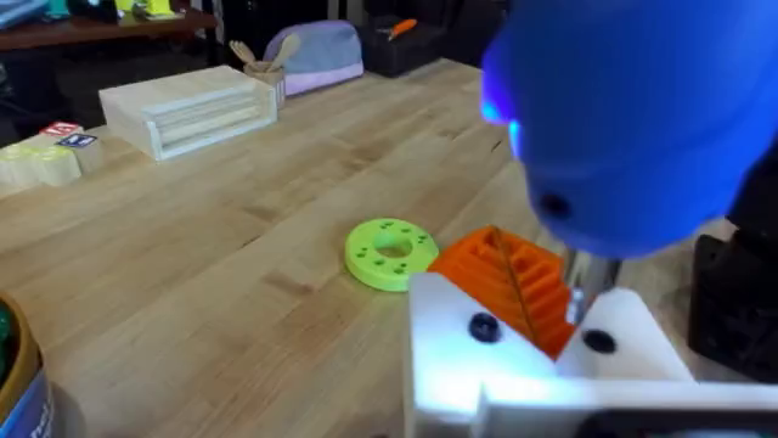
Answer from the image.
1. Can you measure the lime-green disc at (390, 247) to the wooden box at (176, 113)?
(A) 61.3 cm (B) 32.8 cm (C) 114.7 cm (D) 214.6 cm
B
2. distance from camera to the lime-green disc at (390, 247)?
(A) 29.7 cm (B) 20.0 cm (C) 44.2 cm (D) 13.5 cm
C
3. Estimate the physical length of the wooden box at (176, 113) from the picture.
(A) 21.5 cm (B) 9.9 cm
A
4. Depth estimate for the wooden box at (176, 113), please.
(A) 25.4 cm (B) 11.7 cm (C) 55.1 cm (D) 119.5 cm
C
